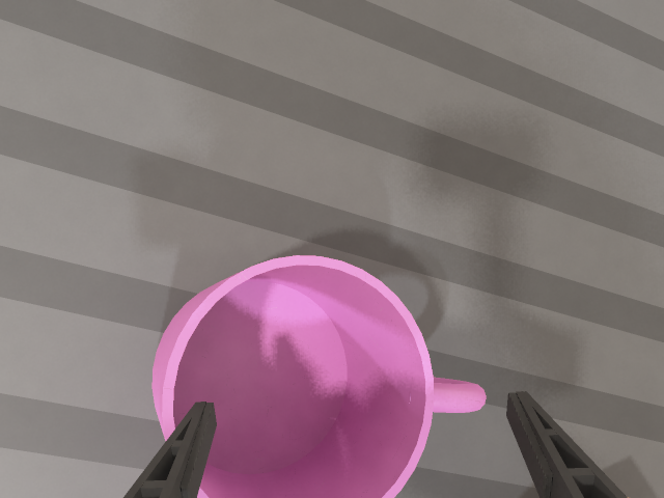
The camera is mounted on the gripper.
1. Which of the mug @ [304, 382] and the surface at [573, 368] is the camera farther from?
My answer is the surface at [573, 368].
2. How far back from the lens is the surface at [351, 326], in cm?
The surface at [351, 326] sits about 23.9 centimetres away.
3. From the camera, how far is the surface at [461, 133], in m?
Maybe 0.297 metres.
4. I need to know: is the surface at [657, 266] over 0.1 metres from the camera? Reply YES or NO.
YES.
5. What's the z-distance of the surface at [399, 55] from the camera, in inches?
Around 11.5 inches.
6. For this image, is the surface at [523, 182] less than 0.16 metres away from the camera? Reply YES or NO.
NO.
